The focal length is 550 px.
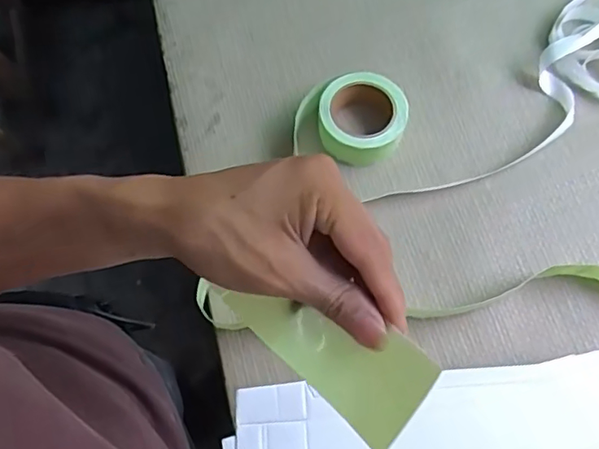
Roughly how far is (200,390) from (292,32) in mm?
808

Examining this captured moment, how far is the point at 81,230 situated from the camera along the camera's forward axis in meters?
0.28

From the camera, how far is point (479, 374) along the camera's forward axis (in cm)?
49.6

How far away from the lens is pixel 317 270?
0.26 meters

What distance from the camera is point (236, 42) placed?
2.628 feet

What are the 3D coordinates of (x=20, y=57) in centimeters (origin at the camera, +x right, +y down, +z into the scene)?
(-76.0, -45.6, 151.4)

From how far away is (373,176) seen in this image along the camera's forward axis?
0.72 meters

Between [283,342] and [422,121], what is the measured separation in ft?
1.82

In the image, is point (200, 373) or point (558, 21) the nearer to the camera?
point (558, 21)

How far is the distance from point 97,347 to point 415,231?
409mm

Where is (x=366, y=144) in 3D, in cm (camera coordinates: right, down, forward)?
(8.2, -9.8, 68.1)

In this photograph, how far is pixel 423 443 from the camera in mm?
466

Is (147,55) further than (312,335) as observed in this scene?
Yes

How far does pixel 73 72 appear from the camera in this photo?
5.040 feet

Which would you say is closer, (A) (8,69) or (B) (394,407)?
(B) (394,407)

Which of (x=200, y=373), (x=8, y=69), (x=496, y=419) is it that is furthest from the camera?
(x=8, y=69)

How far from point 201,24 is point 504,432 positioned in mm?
663

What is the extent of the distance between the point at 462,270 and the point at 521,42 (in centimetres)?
34.7

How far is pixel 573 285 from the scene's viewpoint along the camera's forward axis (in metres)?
0.68

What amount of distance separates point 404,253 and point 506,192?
0.16 m

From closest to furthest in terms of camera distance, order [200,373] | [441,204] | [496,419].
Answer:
[496,419] < [441,204] < [200,373]

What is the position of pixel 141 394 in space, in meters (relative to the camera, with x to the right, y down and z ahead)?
(-0.125, 0.135, 0.440)

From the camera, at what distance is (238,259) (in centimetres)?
24.9
